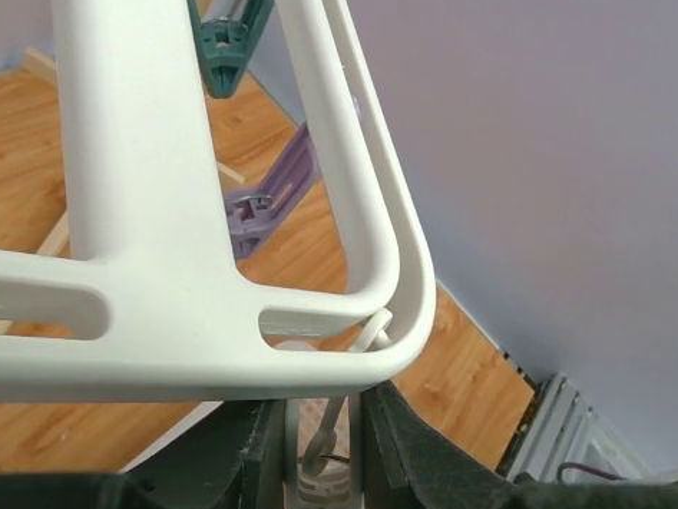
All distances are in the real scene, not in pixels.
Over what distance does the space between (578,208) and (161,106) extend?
2.563ft

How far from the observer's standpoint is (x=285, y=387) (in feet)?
0.329

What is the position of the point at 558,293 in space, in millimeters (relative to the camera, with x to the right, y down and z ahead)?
(308, 55, 874)

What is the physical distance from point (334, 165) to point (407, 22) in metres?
0.753

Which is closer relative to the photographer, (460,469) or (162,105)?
(460,469)

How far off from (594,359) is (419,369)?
292 mm

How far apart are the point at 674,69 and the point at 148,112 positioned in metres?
0.733

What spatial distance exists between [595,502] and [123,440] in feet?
1.793

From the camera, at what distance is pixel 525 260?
881 millimetres

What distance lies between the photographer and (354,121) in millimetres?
145

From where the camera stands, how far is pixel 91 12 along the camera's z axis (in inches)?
4.44

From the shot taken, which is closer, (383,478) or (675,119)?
(383,478)

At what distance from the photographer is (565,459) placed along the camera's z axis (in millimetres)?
829

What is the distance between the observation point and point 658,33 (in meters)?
0.691

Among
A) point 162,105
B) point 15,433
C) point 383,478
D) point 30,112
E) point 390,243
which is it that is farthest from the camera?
point 30,112

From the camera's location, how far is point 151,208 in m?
0.098

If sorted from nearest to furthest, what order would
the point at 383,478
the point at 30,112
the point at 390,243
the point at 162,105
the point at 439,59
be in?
the point at 383,478 < the point at 162,105 < the point at 390,243 < the point at 30,112 < the point at 439,59

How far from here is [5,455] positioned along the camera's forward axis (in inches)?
18.25

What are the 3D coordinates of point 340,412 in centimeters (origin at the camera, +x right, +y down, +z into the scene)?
(0.0, 3.1, 12.1)

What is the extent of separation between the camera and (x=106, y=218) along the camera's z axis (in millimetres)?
93

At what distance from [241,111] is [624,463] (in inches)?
29.53

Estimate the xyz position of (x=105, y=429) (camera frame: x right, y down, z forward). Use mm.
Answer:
(-201, 150, 518)

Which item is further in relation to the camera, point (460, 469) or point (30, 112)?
point (30, 112)
